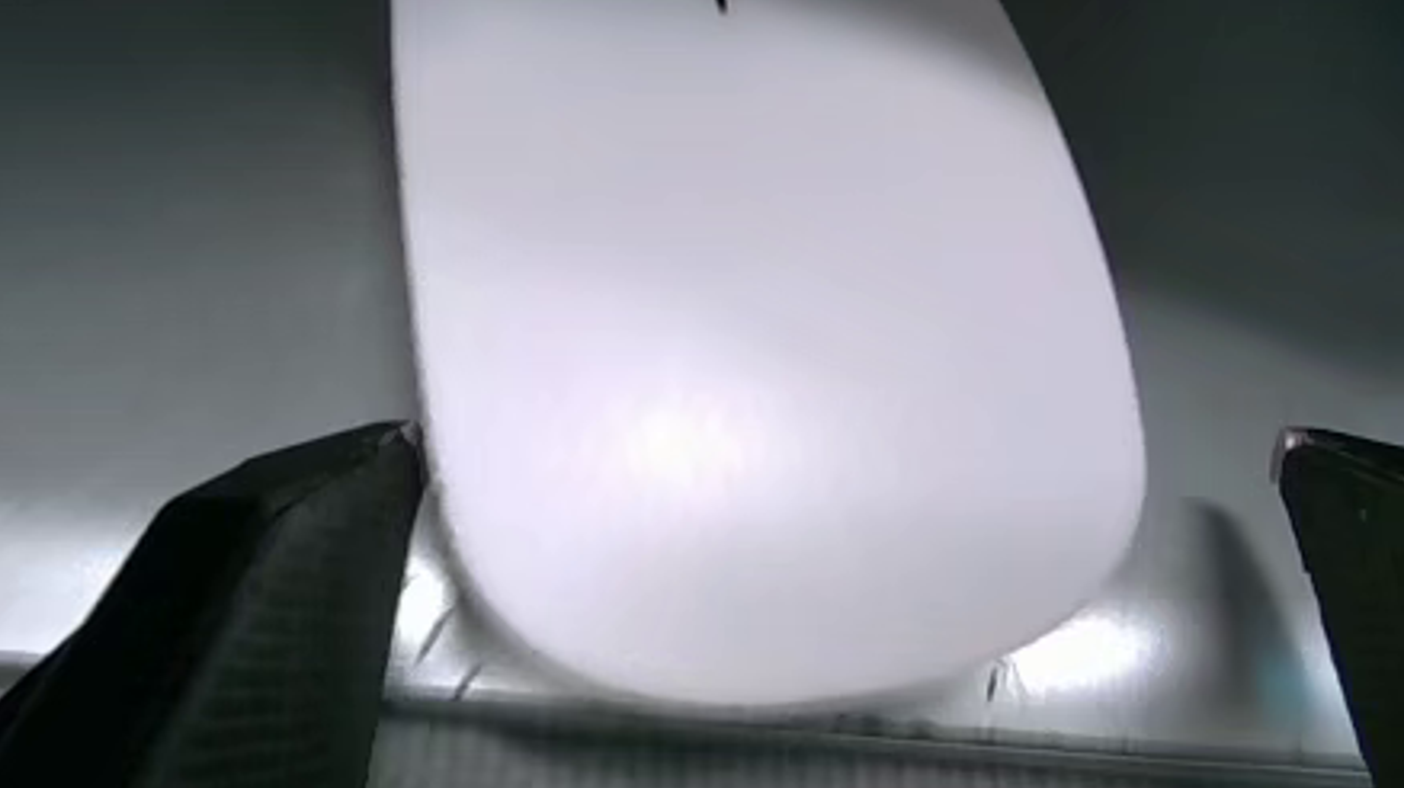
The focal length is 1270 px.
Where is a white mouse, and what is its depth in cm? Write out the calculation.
Location: (742, 277)
Endpoints: (407, 288), (1090, 216)
Span in the image = √((1090 - 407)² + (288 - 216)²) = 687 px
Actual span ≈ 5.9 cm
Distance = focal length · actual span / span in the image = 1270 · 5.9 / 687 = 10.9 cm
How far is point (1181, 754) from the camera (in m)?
0.107
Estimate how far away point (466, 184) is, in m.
0.103
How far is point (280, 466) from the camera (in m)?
0.084
